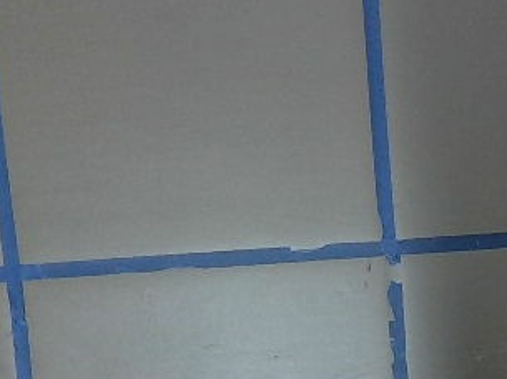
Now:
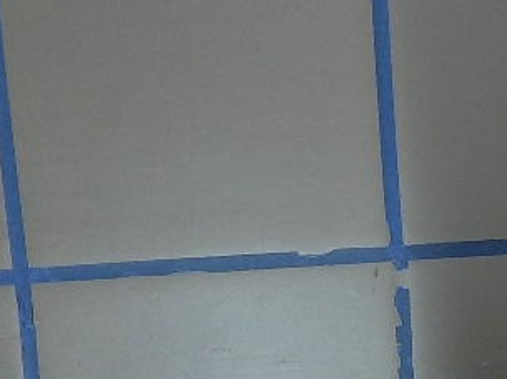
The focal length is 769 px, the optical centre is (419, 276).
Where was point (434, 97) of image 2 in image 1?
[426, 91]
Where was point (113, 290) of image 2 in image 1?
[105, 286]
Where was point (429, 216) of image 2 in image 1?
[421, 211]
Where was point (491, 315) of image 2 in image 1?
[484, 309]
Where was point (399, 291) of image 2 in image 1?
[392, 286]
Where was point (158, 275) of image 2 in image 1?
[150, 271]
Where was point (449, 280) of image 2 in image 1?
[442, 274]
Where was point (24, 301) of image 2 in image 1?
[15, 298]
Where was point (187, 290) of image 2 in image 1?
[179, 286]
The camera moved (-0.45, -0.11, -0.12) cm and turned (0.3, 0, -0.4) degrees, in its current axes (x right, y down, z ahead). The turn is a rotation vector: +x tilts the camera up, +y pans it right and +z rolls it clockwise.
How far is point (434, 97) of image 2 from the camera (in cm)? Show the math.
In image 1: (426, 91)
Lens distortion: small
Corrected for the turn = (426, 91) rotated by (-0.3, 0, 0.4) degrees = (427, 95)
Disparity in x = 427 - 434 = -7 px, too small to triangulate
Depth: about 47.9 cm
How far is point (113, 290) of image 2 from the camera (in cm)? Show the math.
In image 1: (105, 286)
Lens distortion: small
Corrected for the turn = (105, 286) rotated by (-0.3, 0, 0.4) degrees = (105, 288)
Disparity in x = 105 - 113 = -8 px, too small to triangulate
Depth: about 49.0 cm
